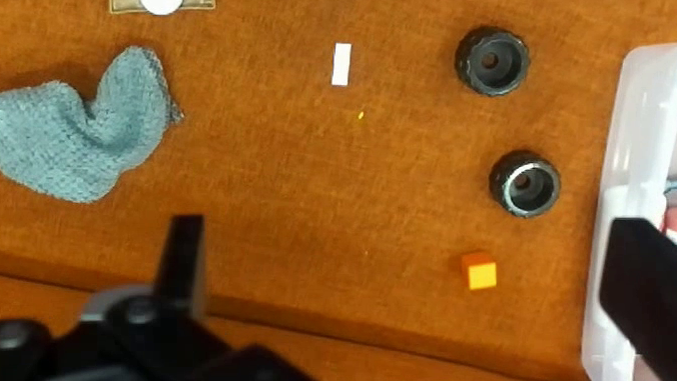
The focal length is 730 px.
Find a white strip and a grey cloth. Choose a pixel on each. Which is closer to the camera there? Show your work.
White strip: at (341, 63), depth ≈ 66.7 cm
Grey cloth: at (68, 132), depth ≈ 60.2 cm
Compare the depths: 60.2 < 66.7
Closer to the camera: grey cloth
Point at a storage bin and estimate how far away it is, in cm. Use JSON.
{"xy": [647, 121], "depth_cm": 62.6}
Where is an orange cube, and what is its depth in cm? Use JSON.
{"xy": [478, 271], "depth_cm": 71.3}
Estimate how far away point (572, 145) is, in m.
0.702
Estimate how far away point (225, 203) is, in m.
0.698
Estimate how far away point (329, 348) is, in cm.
72.0
